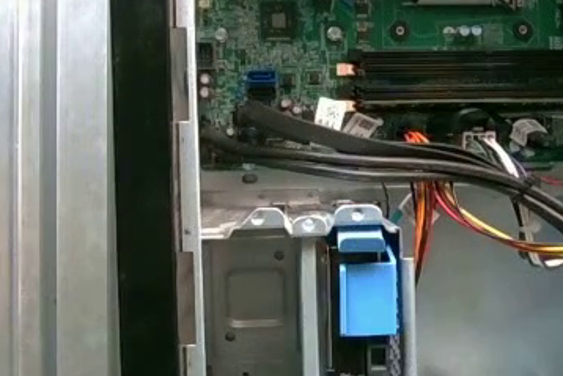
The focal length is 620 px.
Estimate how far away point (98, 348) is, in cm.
37.1
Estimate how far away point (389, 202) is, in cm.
32.3
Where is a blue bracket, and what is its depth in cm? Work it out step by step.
Pixel: (370, 268)
Edge pixels: (366, 226), (370, 335)
Size in the image = √((370 − 366)² + (335 − 226)²) = 109 px
Physical size ≈ 4.0 cm
Depth = focal length × physical size ÷ size in the image = 620 × 4.0 ÷ 109 = 22.8 cm
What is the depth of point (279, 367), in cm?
37.5
